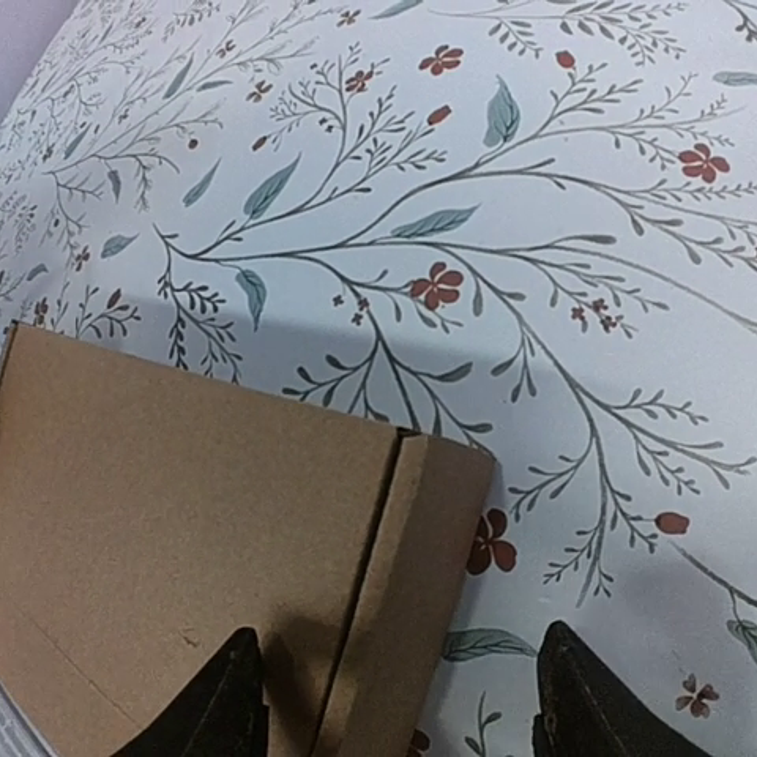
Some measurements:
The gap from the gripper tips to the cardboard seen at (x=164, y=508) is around 6.4 cm.
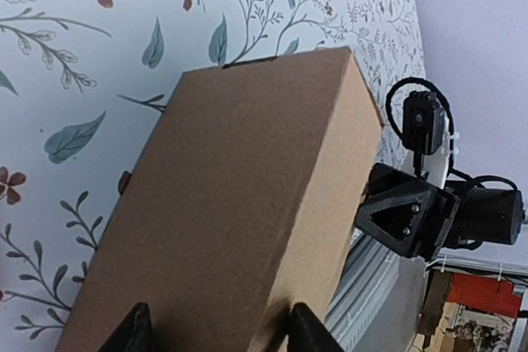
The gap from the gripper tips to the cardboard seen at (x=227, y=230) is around 2.8 cm.
